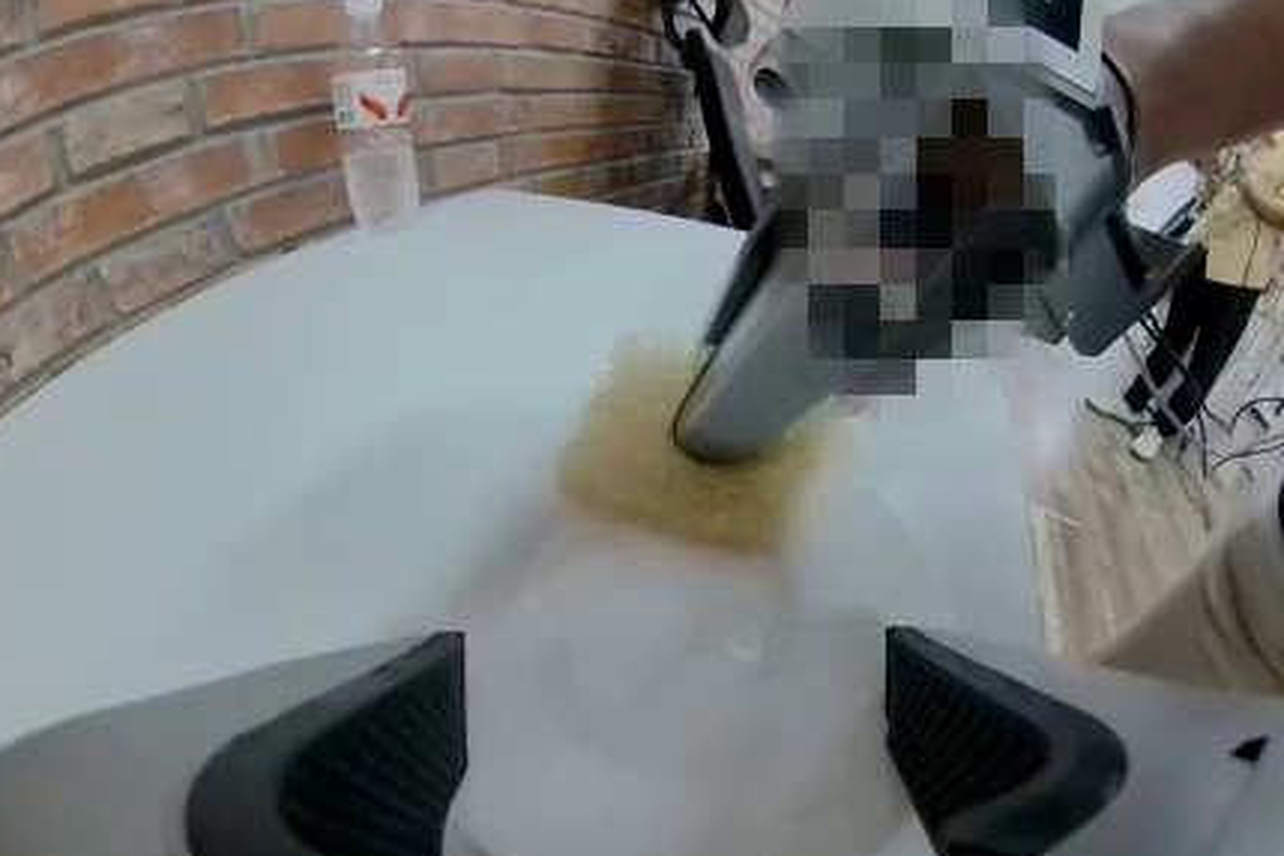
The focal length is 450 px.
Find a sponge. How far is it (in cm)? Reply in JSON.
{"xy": [621, 468], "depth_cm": 15.0}
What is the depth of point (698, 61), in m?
0.551
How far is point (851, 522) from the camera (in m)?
0.155
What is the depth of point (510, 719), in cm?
9.6
